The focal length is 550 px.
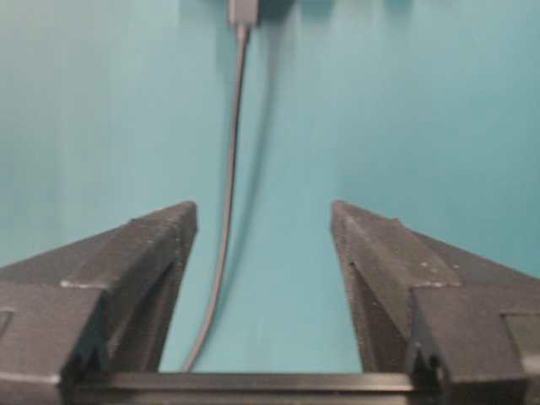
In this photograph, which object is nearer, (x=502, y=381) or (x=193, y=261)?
(x=502, y=381)

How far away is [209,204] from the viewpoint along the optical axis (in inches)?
8.80

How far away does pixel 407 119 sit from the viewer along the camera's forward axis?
0.228 meters

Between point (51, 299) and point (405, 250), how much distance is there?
0.060 meters

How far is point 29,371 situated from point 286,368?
16.9 centimetres

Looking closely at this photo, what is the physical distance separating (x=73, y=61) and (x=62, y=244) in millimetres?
75

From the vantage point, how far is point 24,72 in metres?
0.223

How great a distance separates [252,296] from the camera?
0.731 feet

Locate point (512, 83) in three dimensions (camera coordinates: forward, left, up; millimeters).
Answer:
(230, -103, 54)

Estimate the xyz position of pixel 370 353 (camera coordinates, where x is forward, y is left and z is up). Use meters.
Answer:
(0.120, -0.023, -0.031)

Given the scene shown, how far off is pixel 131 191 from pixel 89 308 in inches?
6.01

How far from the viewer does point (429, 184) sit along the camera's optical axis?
0.227 metres

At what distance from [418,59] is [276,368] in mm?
141

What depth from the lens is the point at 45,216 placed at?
220 millimetres

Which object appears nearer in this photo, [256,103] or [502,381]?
[502,381]

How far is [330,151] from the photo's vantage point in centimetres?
22.7

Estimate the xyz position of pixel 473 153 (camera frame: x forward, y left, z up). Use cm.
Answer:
(22.8, -8.6, 2.4)

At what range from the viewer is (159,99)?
224 millimetres

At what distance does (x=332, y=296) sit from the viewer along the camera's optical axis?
8.81 inches

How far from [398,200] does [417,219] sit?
0.036 ft
